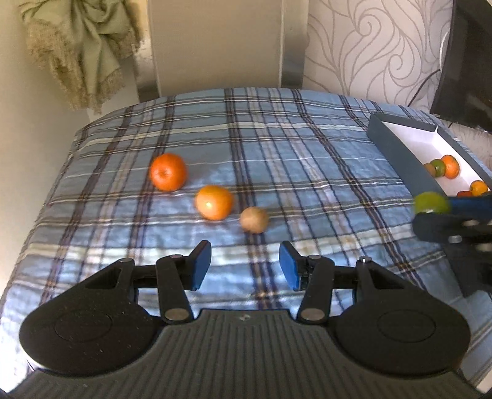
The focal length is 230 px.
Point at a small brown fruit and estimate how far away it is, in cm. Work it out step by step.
Position in the image: (253, 219)
Edge pixels: (240, 216), (268, 223)
Size in the image = sqrt((268 - 240)^2 + (223 - 216)^2) = 29 px
True size: about 2.4 cm
Distance = focal length * true size / size in the image = 230 * 2.4 / 29 = 19.0 cm
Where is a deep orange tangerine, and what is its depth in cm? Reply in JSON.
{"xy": [168, 172], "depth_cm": 21.7}
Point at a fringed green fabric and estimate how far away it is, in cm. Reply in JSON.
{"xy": [83, 52], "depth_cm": 27.4}
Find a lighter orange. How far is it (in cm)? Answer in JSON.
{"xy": [214, 203], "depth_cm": 19.2}
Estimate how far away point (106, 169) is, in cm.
26.4
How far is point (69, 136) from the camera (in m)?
0.413
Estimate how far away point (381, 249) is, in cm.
17.7
